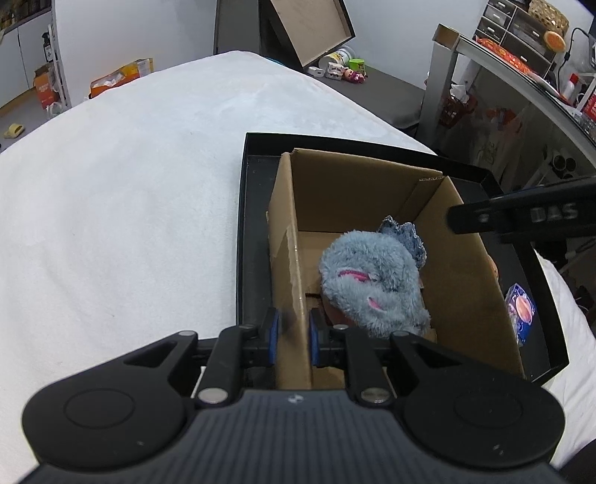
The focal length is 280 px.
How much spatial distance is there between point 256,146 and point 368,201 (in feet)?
0.568

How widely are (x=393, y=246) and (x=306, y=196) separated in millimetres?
84

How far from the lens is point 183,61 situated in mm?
1251

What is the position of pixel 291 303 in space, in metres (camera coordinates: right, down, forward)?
(-0.001, 0.029, 0.145)

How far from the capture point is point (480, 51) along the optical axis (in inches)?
11.08

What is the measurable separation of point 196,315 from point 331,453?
20.1cm

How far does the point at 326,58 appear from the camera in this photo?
2.150 ft

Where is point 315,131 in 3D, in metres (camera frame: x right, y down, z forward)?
(0.035, -0.185, 0.406)

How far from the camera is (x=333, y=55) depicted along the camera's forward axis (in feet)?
2.173

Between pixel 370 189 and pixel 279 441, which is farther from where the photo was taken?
pixel 370 189

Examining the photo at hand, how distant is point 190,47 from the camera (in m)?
1.210

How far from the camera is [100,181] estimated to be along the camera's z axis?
0.290 m

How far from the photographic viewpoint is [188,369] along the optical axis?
0.261 feet

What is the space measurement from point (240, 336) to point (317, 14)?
913mm

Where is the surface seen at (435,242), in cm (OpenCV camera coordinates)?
(13.4, -0.7, 23.7)

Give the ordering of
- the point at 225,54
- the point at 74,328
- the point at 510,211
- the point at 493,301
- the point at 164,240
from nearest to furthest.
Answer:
the point at 510,211
the point at 493,301
the point at 74,328
the point at 164,240
the point at 225,54

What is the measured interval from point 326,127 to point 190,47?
1.414 m

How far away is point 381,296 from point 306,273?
0.080 m

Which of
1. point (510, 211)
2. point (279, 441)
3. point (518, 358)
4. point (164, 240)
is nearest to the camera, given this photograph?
point (279, 441)

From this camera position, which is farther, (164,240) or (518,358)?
(164,240)

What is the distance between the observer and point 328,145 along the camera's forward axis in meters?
0.345

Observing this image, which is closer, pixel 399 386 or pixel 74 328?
pixel 399 386

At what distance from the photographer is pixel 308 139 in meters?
0.335
